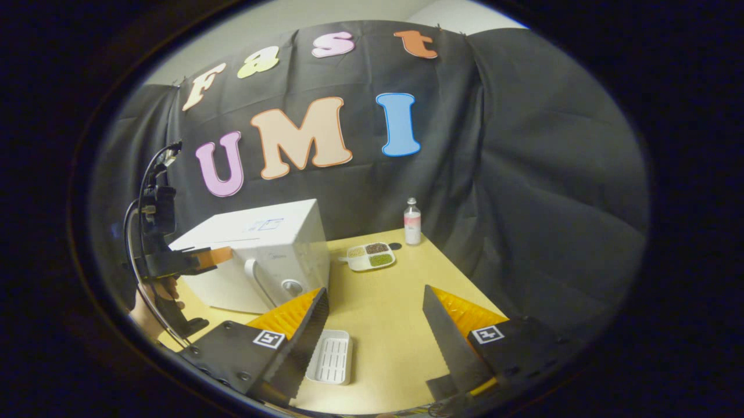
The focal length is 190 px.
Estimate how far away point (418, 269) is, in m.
0.51
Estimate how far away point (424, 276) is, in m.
0.48
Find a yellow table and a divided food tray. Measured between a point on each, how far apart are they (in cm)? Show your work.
Yellow table: pixel (384, 313), depth: about 37.1 cm
Divided food tray: pixel (370, 256), depth: about 60.2 cm
Gap across the image: about 10.5 cm
Depth gap = 60.2 - 37.1 = 23.1 cm
Total distance = sqrt(gap across the image^2 + depth gap^2) = sqrt(10.5^2 + 23.1^2) = 25.4 cm
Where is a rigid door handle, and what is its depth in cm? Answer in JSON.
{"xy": [250, 267], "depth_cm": 26.5}
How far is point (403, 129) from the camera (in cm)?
64.1
